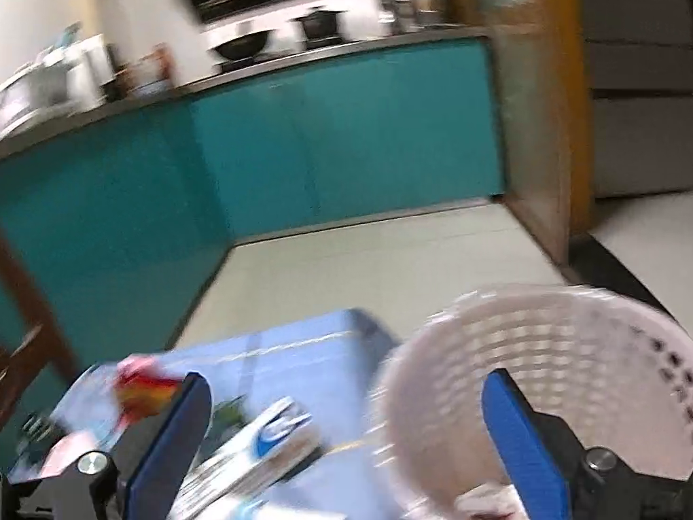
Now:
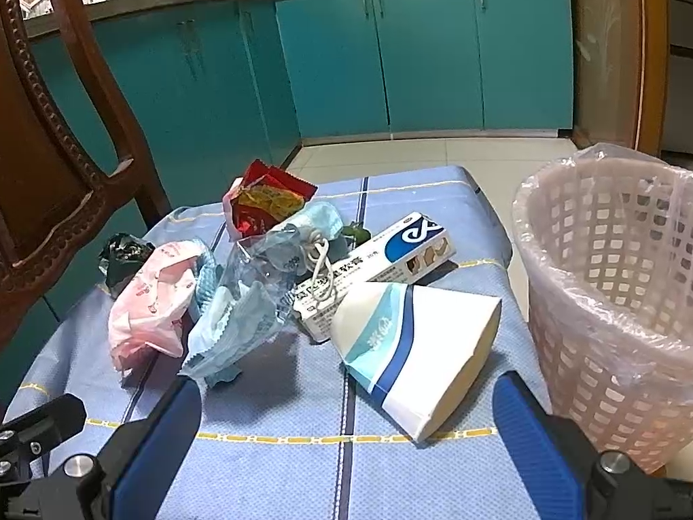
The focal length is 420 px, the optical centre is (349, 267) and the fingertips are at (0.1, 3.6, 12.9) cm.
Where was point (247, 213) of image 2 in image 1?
[128, 406]
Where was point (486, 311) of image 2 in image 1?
out of view
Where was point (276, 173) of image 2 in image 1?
[147, 372]
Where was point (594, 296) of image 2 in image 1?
[440, 511]
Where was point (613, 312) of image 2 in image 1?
out of view
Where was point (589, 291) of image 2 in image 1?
[438, 503]
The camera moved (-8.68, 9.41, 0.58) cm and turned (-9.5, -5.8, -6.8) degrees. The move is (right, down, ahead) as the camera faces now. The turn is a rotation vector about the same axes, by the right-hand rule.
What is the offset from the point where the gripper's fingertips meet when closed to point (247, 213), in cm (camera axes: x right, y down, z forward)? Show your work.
In image 1: (128, 406)
Lens distortion: too large to triangulate
Depth by eye ≈ 35.4 cm
Right of the camera ≈ -8.9 cm
Down from the camera ≈ -4.7 cm
From the fingertips = (right, down, depth) − fingertips = (-8.9, -4.7, 35.4) − (0.1, 3.6, 12.9) = (-9.0, -8.3, 22.5) cm
If I closed now, would that point be between the fingertips? no
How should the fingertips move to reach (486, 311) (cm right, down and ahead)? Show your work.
In image 1: out of view, so can't triangulate
Depth by eye ≈ 22.6 cm
Right of the camera ≈ 7.6 cm
Down from the camera ≈ 2.5 cm
From the fingertips = (right, down, depth) − fingertips = (7.6, 2.5, 22.6) − (0.1, 3.6, 12.9) = (7.5, -1.1, 9.7) cm
If I closed now, would that point be between the fingertips? no
